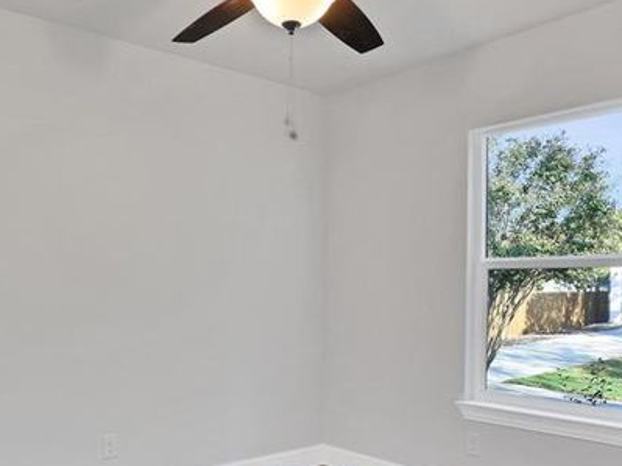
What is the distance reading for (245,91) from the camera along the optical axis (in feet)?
13.6

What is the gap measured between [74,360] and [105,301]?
35 centimetres

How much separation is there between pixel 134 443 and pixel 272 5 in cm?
239

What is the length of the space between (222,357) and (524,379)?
1.72 meters

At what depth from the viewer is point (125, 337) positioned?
11.4 ft

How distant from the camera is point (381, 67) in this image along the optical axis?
4041 mm

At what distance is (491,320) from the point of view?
12.0ft

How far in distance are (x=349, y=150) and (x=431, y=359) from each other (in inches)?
57.6

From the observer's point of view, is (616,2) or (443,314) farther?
(443,314)

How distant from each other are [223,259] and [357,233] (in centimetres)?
91

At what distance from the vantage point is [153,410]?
354 centimetres

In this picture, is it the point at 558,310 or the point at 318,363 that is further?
the point at 318,363

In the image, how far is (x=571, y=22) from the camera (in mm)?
3360

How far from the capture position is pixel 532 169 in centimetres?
358

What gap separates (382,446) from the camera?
403 cm

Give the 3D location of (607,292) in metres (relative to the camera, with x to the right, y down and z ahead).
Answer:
(1.40, 0.30, 3.23)

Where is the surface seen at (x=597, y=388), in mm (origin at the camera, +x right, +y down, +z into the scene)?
(1383, 768, 3222)

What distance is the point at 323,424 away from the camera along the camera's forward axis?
440cm

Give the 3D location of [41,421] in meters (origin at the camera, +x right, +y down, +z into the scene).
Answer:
(-1.35, 0.94, 3.11)

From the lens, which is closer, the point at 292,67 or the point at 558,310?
the point at 558,310

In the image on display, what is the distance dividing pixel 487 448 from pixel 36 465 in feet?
7.69
